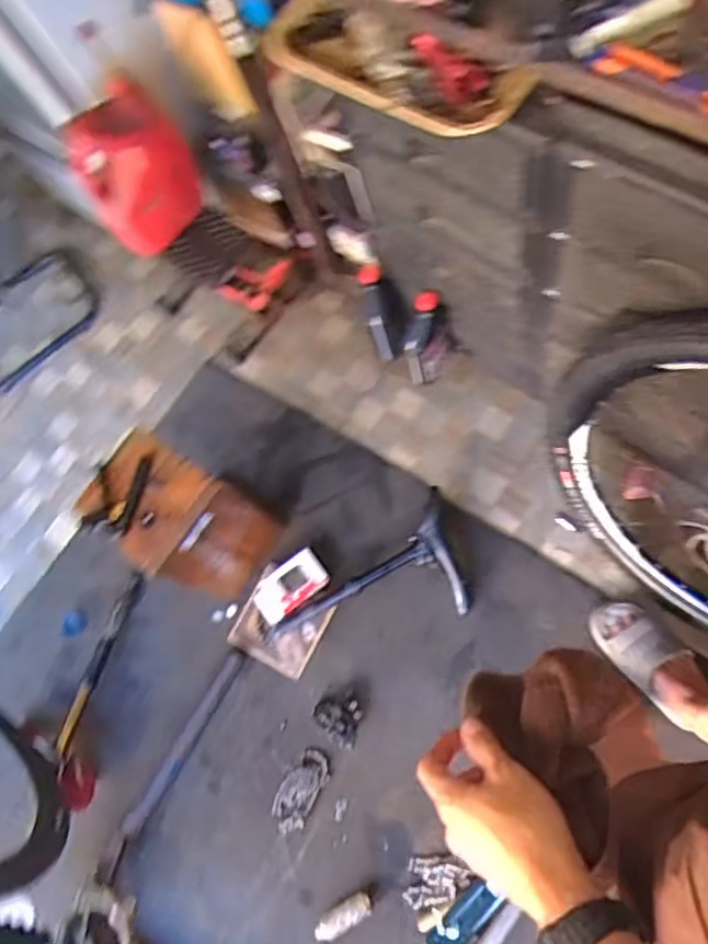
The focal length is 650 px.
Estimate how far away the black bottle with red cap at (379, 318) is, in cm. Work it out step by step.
Opposite edges: (374, 264), (396, 359)
Physical size ≈ 21.6 cm
Size in the image = √((396 - 374)² + (359 - 264)²) = 98 px
Distance from the camera = focal length · physical size / size in the image = 650 · 21.6 / 98 = 143.3 cm
